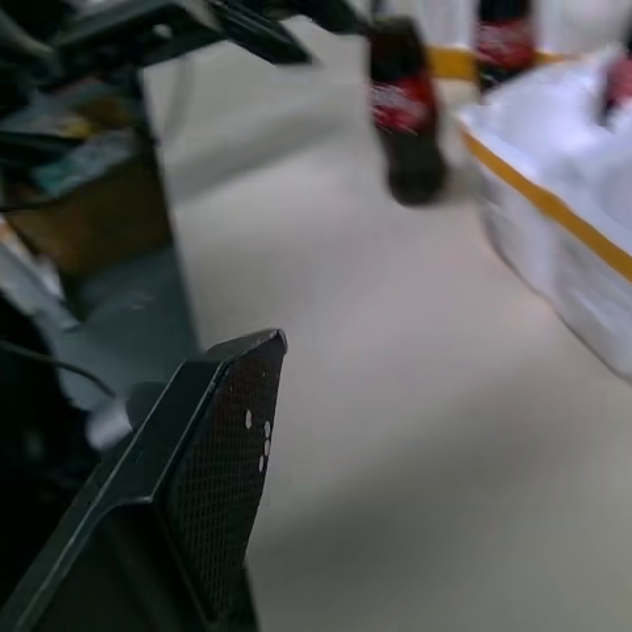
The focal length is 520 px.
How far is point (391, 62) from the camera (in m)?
0.35
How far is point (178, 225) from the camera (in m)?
0.48
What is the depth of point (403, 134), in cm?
38.2
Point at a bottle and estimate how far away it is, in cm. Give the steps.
Location: (506, 42)
Edges: (475, 46), (535, 46)
Span in the image = 535 − 475 = 60 px
Actual span ≈ 4.6 cm
Distance = focal length × actual span ÷ span in the image = 520 × 4.6 ÷ 60 = 39.9 cm
